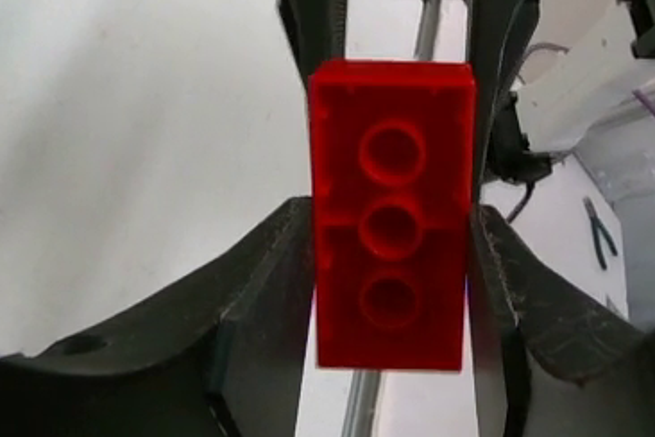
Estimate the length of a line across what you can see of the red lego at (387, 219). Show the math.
Actual size ~ 6.5 cm
Edges: (382, 367), (393, 61)
Apparent size = sqrt((393 - 382)**2 + (367 - 61)**2) = 306 px
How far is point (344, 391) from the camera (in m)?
0.543
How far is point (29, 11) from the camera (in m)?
0.418
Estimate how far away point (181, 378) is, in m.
0.067
